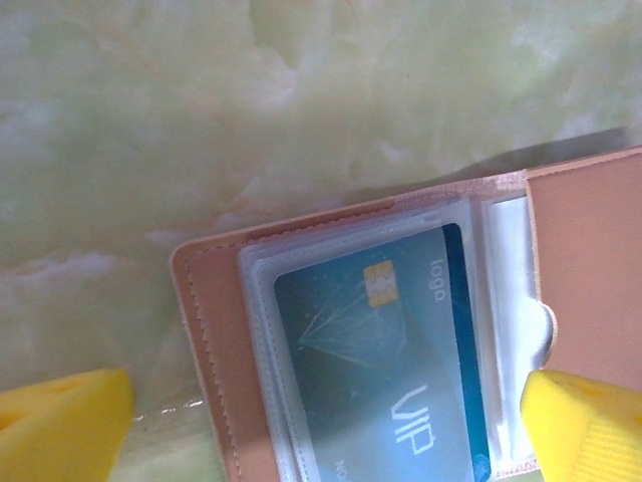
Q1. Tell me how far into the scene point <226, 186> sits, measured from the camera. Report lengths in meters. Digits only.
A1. 0.096

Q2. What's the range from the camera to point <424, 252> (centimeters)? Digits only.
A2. 10.7

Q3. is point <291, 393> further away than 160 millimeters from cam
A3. no

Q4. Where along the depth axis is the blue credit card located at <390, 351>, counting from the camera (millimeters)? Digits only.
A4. 108

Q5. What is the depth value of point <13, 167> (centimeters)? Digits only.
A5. 8.1

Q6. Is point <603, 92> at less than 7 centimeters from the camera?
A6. no

